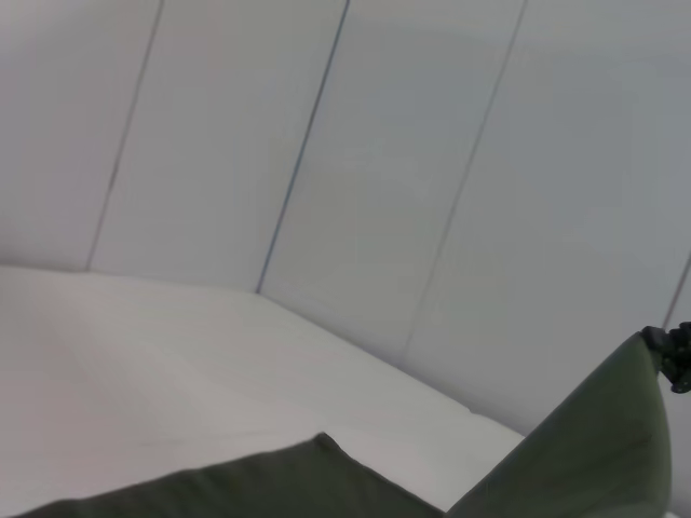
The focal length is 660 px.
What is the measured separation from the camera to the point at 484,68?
1.18 meters

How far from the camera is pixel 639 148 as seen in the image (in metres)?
1.01

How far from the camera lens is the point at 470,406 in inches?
44.36

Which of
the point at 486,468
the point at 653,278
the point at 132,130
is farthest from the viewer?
the point at 132,130

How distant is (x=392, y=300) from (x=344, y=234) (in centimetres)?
17.4

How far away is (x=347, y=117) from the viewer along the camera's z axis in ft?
4.41

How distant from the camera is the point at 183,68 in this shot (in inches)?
45.27

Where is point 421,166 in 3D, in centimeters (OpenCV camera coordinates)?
(15.6, -18.3, 123.7)

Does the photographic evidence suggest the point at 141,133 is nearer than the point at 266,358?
No

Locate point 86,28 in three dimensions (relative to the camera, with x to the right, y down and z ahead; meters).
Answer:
(-0.385, -0.361, 1.016)

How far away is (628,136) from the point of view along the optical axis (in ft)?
3.35

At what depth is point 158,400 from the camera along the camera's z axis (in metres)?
0.70

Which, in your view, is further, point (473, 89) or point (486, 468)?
point (473, 89)

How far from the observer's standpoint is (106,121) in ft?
3.54

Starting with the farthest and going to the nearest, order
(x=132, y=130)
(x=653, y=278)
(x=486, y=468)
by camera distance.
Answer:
(x=132, y=130) → (x=653, y=278) → (x=486, y=468)

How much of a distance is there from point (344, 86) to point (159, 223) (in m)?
0.47

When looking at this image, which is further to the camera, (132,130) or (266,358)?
(132,130)

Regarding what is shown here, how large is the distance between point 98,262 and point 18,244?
5.51 inches

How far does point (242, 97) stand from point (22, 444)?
86.2cm

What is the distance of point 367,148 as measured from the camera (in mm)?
1309

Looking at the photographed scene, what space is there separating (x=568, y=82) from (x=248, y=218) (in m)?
0.66

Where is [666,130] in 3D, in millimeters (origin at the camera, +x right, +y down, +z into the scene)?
(487, -199, 986)

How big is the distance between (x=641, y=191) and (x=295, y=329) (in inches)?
24.56
